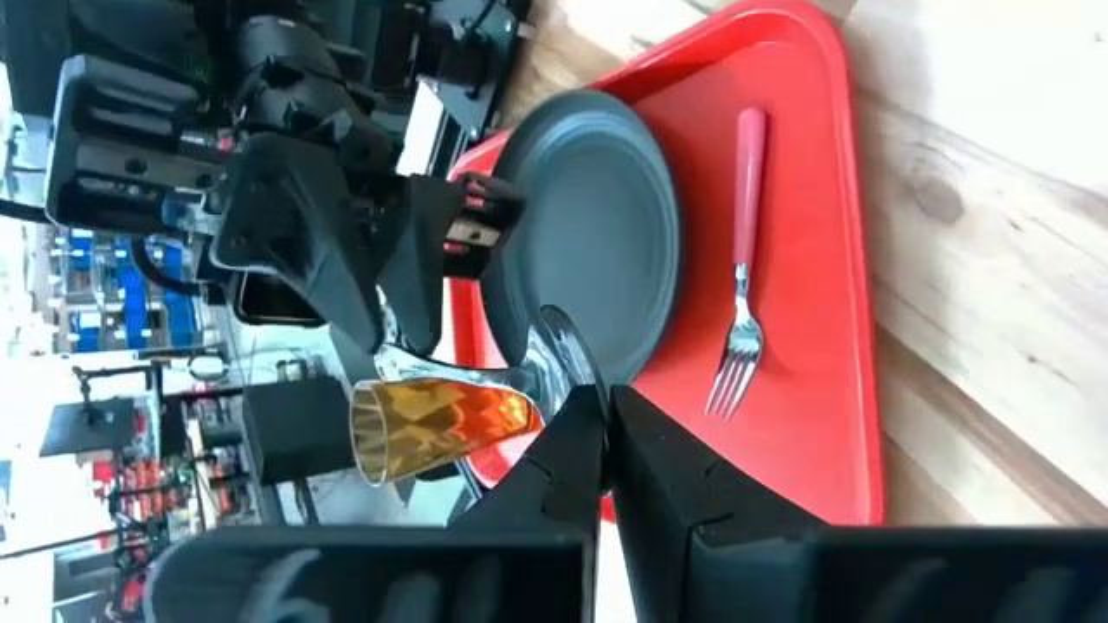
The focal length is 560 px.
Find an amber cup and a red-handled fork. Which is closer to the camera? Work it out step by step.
Amber cup: pixel (425, 421), depth ≈ 47.4 cm
Red-handled fork: pixel (745, 338), depth ≈ 36.3 cm
Compare the depths: 36.3 < 47.4
Closer to the camera: red-handled fork
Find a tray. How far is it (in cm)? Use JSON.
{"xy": [759, 57], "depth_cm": 34.8}
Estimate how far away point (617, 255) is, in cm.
44.1
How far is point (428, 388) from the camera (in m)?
0.490
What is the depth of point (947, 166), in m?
0.277
